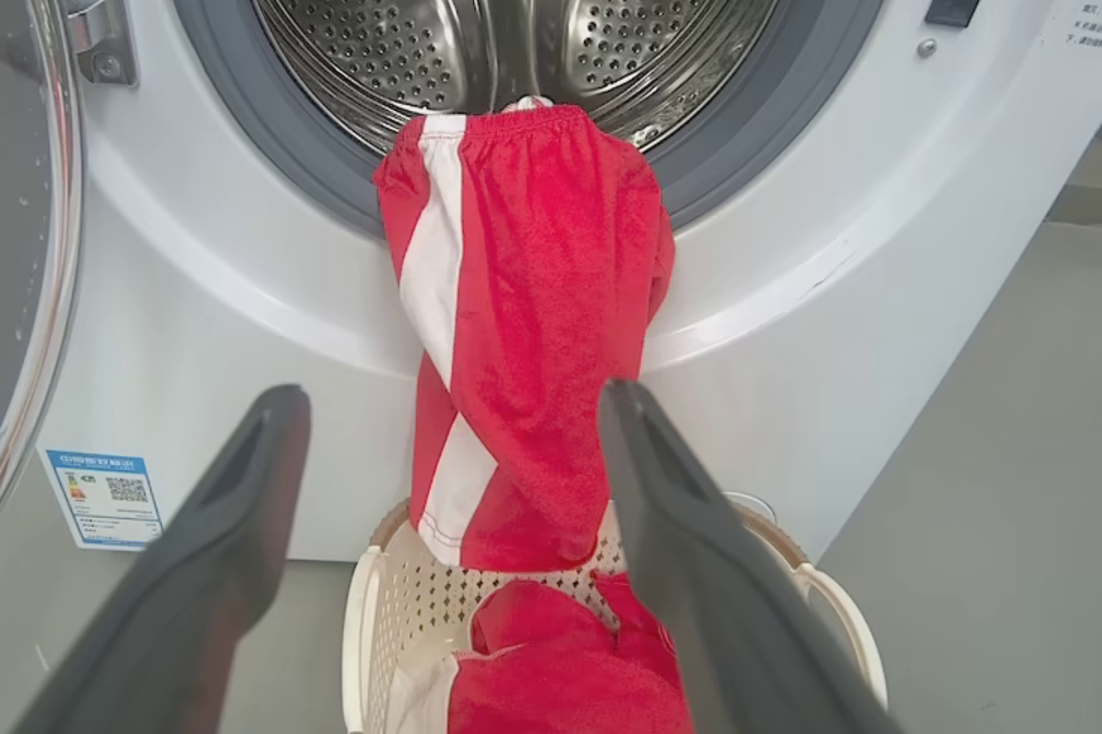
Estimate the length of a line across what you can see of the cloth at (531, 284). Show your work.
Real size ≈ 26.4 cm
Endpoints: (512, 110), (562, 568)
Size in pixels = √((562 − 512)² + (568 − 110)²) = 461 px
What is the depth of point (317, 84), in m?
0.414
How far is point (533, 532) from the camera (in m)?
0.421
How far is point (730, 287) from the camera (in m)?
0.432
